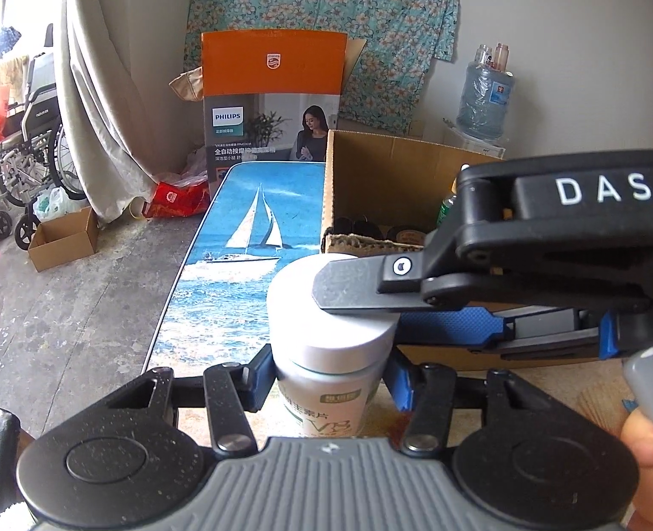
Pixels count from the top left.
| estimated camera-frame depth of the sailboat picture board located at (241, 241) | 13.7 inches. |
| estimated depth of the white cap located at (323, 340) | 3.9 inches. |
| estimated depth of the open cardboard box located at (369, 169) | 13.7 inches. |
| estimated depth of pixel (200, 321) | 9.9 inches. |
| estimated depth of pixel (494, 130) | 54.2 inches. |
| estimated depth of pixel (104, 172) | 40.7 inches. |
